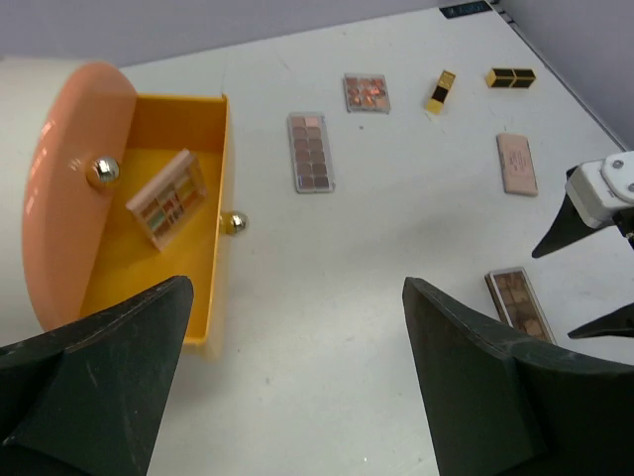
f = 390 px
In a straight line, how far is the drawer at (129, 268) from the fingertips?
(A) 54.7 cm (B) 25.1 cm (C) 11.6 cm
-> B
